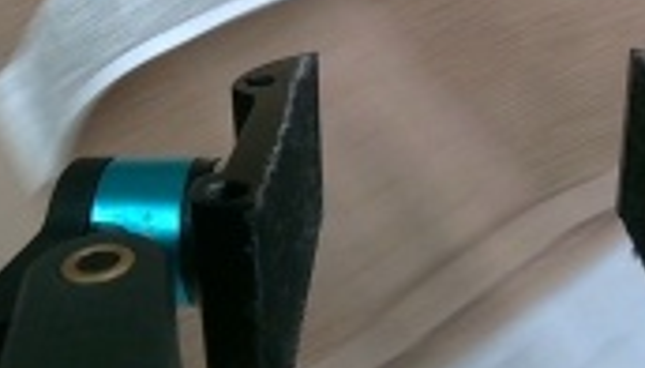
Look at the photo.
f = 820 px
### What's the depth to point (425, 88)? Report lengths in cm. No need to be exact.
I'd estimate 18 cm.

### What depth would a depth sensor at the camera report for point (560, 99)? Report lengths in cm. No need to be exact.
It's roughly 18 cm from the lens.

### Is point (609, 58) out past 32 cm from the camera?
No.

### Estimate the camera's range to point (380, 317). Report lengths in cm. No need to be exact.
About 17 cm from the camera.

